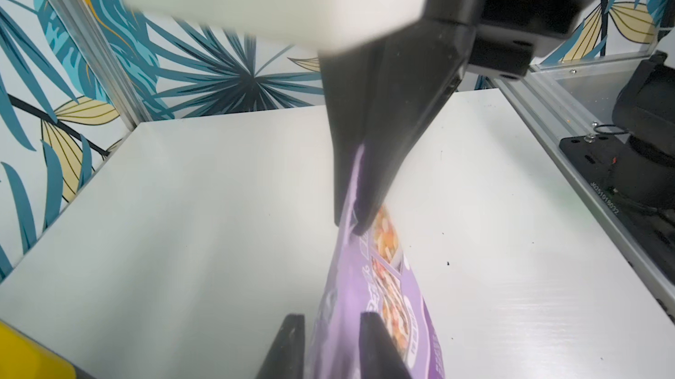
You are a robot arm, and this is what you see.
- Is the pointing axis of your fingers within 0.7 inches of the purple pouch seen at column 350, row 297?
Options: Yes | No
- Yes
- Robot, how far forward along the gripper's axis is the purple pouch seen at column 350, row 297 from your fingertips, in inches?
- 0.4 inches
